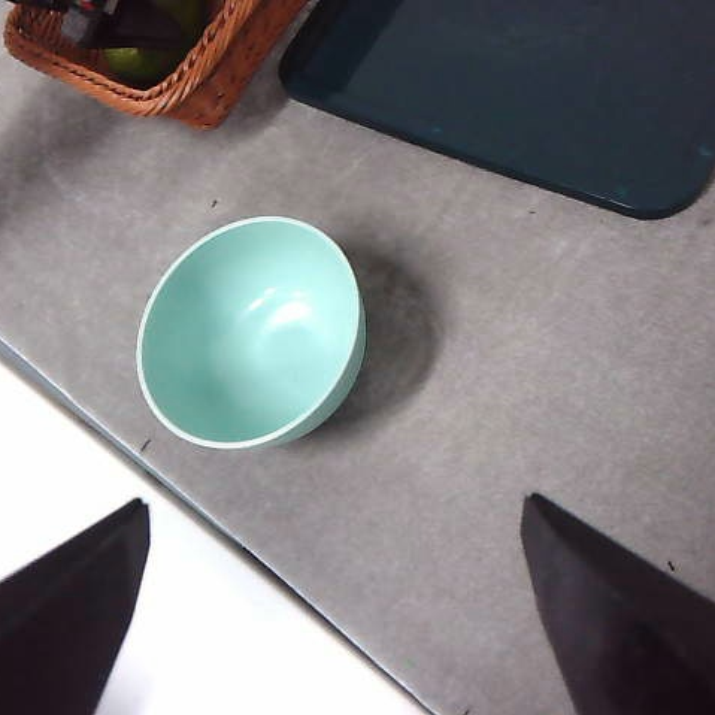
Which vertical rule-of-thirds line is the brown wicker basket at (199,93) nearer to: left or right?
left
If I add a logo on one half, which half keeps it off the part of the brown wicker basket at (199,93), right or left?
right
